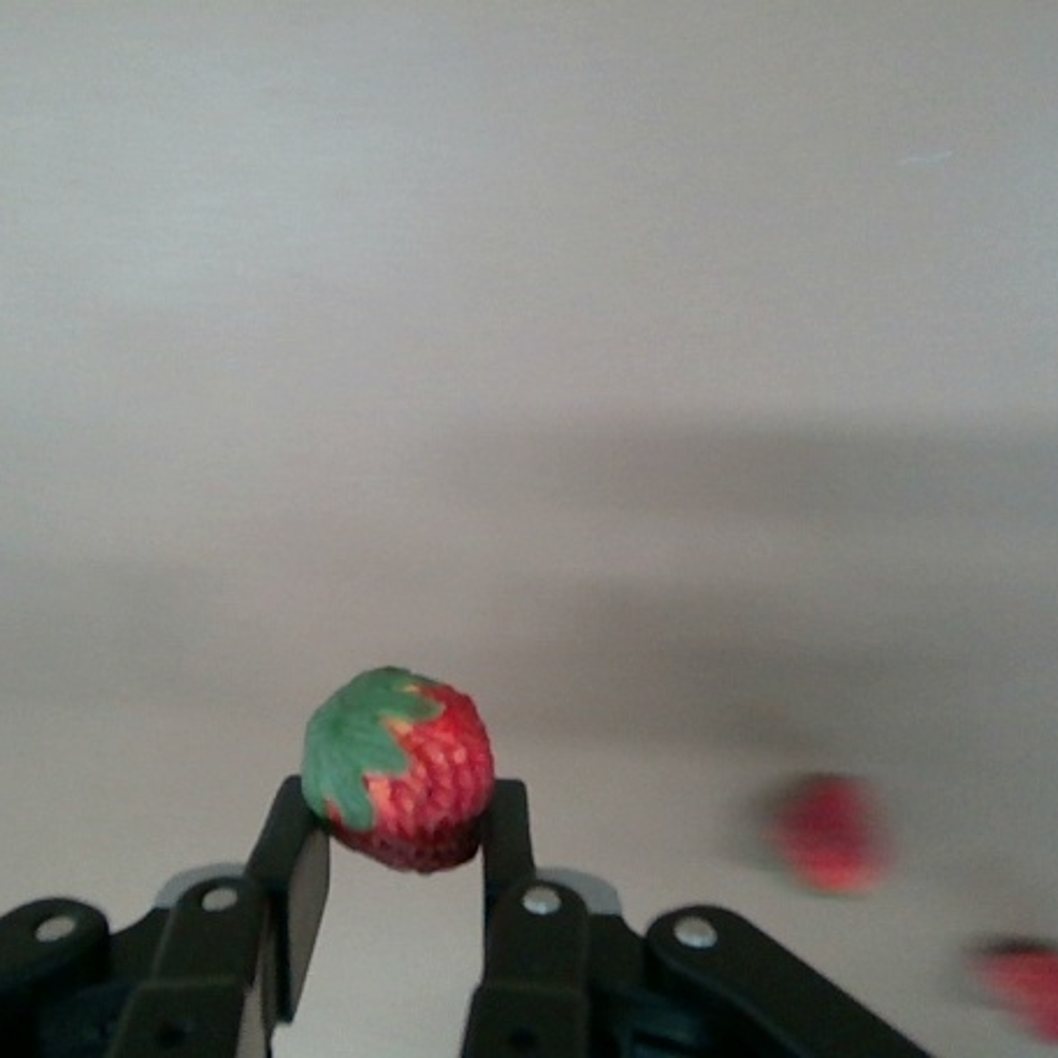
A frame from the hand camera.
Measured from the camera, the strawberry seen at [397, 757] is 0.141 meters away.
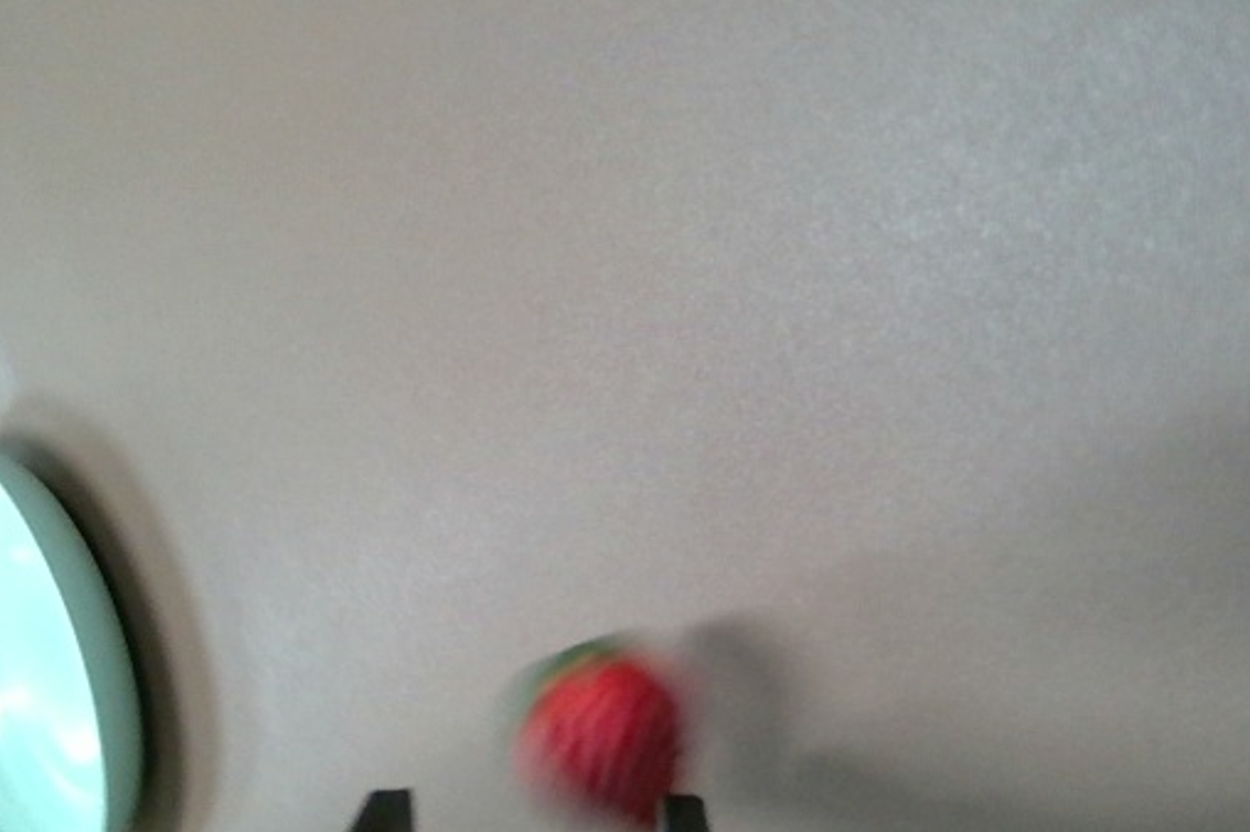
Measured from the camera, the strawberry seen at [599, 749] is 0.174 meters away.
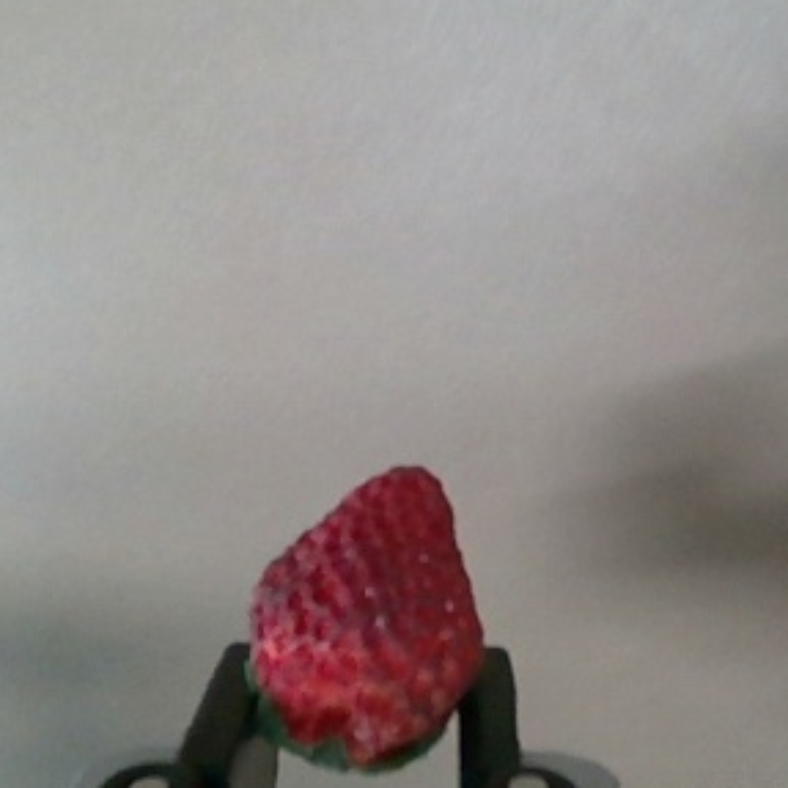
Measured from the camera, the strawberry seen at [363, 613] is 0.136 meters away.
